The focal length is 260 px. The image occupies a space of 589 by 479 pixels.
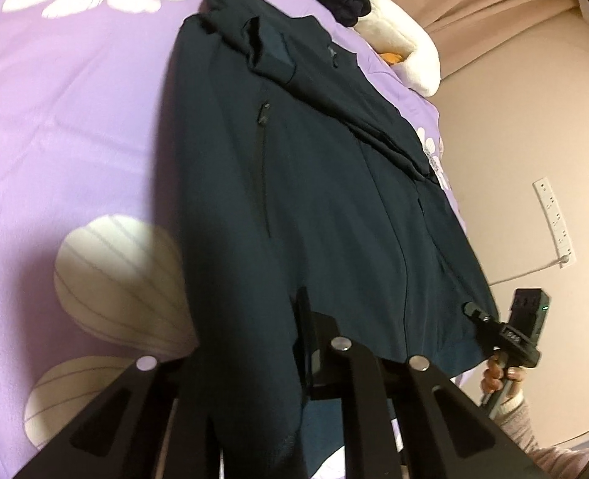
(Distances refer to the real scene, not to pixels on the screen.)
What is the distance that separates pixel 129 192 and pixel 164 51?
0.151m

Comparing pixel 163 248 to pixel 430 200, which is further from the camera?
pixel 430 200

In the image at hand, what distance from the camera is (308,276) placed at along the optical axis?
16.0cm

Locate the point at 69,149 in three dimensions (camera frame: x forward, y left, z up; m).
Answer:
(0.088, 0.116, 0.046)

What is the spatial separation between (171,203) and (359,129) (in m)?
0.277

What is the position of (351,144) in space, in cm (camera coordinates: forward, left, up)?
(28.9, -7.0, 11.4)

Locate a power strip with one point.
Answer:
[553, 223]

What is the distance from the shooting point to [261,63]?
0.704 ft

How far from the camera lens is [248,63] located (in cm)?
21.4

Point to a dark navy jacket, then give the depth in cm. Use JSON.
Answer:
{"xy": [322, 173], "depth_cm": 21.7}

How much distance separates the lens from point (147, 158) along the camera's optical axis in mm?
123

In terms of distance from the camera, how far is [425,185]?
0.456 m

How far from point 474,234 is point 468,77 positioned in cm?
103.0

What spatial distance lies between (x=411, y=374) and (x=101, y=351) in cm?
12.1

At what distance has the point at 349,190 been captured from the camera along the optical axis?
235 millimetres

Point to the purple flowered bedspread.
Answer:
(52, 131)

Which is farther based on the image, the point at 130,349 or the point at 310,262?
the point at 310,262

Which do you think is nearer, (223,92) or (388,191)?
(223,92)

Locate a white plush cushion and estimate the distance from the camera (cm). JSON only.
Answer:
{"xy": [405, 44], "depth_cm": 60.1}

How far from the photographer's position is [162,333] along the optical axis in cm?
10.3

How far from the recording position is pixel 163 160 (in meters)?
0.130
